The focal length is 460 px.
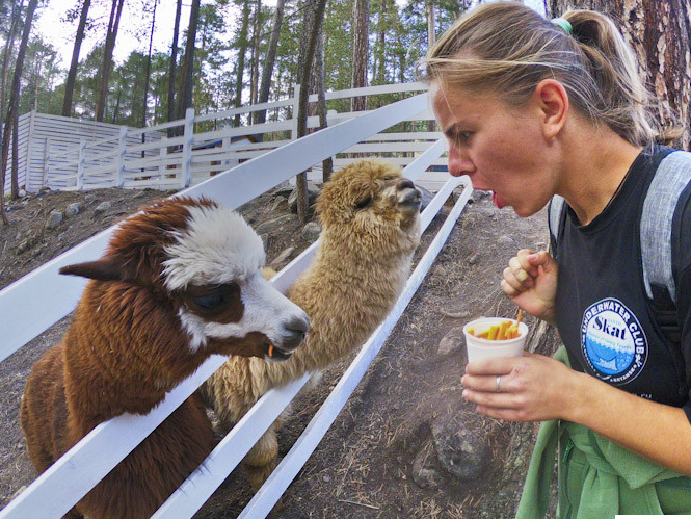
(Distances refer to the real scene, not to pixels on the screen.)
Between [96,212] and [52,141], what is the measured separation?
39 cm

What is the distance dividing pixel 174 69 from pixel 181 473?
253 centimetres

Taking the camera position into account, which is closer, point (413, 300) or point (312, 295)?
point (312, 295)

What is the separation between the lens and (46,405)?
1643 mm

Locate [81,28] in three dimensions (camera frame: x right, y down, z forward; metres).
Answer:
(-1.36, -1.19, 2.33)

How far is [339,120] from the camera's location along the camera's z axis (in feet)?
19.3

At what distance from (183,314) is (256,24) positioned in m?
3.52

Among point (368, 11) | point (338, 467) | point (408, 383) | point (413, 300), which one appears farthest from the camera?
point (368, 11)

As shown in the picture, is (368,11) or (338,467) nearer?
(338,467)

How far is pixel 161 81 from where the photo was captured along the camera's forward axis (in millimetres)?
2993

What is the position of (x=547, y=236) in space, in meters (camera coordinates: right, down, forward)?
(1.68, -0.19, 3.79)

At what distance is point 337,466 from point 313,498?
0.20 m

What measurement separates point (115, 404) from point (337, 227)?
110 centimetres

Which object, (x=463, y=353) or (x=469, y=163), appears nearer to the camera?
(x=469, y=163)

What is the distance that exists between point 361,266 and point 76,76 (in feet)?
5.95

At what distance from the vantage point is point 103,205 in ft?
7.55

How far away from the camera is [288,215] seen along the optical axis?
211 inches

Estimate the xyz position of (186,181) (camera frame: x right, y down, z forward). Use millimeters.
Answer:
(-1580, -777, 4518)

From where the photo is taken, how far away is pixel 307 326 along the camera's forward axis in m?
1.13

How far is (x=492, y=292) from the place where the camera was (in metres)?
3.42

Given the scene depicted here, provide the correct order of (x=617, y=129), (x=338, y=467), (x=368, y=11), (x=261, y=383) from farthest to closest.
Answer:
1. (x=368, y=11)
2. (x=338, y=467)
3. (x=261, y=383)
4. (x=617, y=129)

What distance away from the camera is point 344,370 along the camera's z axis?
295cm

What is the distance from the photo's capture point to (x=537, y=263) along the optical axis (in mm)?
1201
